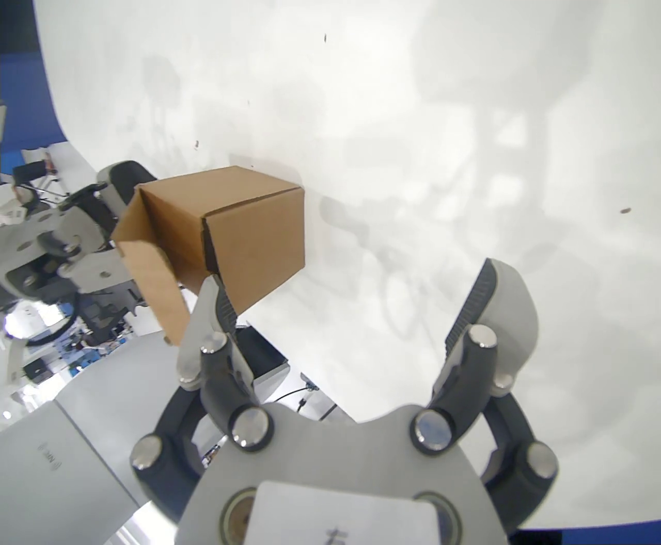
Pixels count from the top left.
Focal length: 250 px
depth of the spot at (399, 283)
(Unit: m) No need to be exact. 0.18 m
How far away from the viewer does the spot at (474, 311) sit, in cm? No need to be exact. 8 cm
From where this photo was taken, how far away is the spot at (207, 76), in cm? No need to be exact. 18 cm
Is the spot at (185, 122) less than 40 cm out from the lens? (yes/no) yes
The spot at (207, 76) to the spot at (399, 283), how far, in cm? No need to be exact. 22 cm
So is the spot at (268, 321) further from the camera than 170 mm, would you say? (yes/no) yes
